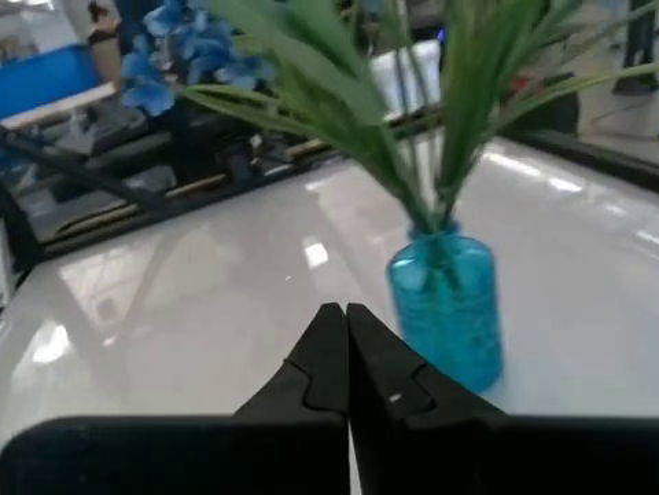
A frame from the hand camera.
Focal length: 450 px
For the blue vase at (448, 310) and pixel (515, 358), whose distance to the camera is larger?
Pixel (515, 358) is more distant.

